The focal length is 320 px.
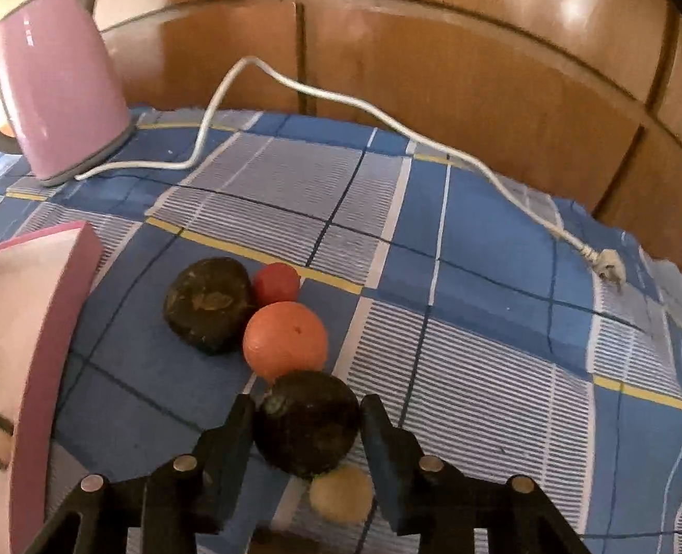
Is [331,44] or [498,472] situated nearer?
[498,472]

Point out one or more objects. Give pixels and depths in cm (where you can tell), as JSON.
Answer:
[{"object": "small pale ball", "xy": [343, 492], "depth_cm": 10.4}, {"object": "dark round fruit", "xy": [309, 433], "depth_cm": 10.5}, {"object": "small red fruit", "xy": [276, 282], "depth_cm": 16.4}, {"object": "plug", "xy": [607, 267]}]

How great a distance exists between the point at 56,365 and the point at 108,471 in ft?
0.23

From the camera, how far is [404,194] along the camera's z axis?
0.26 metres

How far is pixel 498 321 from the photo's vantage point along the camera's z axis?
0.19 m

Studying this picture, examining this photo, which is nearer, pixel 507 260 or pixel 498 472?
pixel 498 472

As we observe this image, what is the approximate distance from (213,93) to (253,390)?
39.2 centimetres

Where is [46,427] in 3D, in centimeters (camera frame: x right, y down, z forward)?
(-15.3, 7.4, 9.9)

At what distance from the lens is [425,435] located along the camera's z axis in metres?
0.14

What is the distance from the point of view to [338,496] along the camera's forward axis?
103 millimetres

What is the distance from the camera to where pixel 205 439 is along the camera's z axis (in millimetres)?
79

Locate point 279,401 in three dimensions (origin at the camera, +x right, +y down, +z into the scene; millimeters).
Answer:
(-22, 45, 108)

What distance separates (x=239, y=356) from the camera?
0.513ft

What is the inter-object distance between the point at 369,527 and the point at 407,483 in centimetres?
7.3

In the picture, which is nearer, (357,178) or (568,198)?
(357,178)

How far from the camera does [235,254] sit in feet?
0.65

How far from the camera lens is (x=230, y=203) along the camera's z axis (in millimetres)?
231

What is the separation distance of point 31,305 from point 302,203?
8.76 inches
